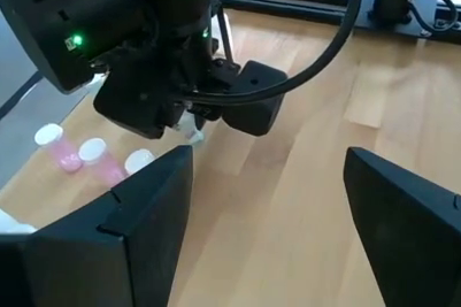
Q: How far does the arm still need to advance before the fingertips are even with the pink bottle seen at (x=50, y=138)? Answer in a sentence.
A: That'd be 9.8 inches.
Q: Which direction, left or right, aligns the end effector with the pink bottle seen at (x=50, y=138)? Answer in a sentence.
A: I'd say left.
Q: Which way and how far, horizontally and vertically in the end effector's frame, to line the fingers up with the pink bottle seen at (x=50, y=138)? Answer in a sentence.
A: Move 8.0 inches to the left and 4.3 inches down.
